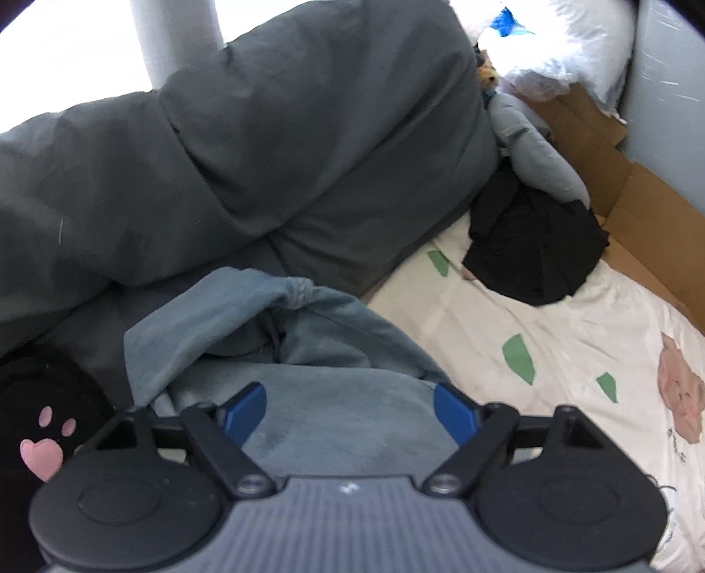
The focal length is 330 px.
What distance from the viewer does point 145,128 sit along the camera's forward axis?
20.1 cm

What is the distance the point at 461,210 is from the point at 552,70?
29.9cm

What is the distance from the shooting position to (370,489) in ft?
0.185

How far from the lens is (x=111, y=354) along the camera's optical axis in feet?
0.853

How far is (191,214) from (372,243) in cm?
24.1

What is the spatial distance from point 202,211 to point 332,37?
0.205 metres

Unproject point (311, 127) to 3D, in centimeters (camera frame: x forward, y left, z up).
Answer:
(27.6, 3.4, 16.8)

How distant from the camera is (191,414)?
86 millimetres

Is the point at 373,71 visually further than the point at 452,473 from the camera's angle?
Yes

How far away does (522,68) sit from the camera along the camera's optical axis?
36.5 cm

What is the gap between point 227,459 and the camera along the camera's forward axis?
6.6cm

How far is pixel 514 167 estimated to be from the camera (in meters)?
0.424

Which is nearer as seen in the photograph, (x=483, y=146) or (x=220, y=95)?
(x=220, y=95)

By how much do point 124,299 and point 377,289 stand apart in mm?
345

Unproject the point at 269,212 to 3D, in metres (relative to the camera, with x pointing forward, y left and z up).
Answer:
(0.316, 0.079, 0.093)

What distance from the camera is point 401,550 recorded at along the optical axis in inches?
1.59

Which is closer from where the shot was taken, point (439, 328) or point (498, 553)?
point (498, 553)
